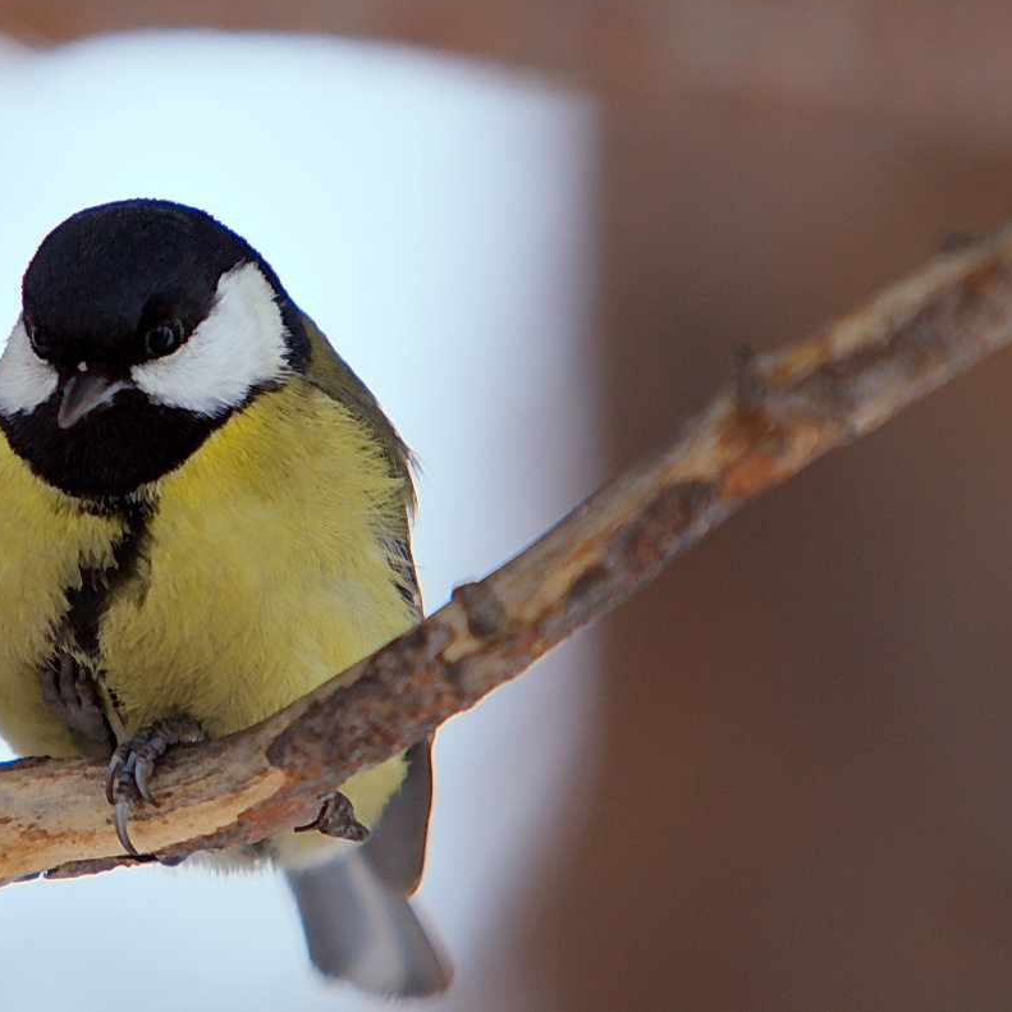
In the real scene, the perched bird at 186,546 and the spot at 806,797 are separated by 6.1 in, point to point.
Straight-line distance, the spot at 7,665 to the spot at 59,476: 1.0 in.
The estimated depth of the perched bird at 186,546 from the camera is 9.4 in.
